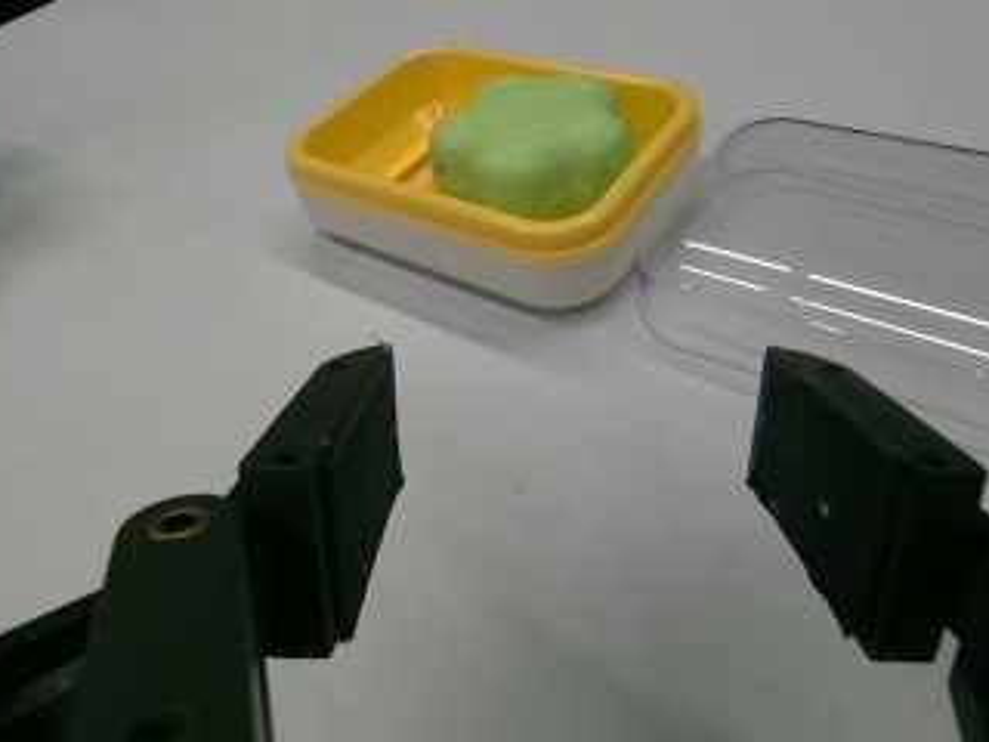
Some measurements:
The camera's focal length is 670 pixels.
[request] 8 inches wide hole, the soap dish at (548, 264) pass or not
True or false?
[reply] true
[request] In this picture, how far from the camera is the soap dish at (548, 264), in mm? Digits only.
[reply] 189
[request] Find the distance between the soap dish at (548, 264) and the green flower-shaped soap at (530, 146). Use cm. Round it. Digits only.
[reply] 4
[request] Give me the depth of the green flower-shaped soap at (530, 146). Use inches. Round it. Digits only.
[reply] 8
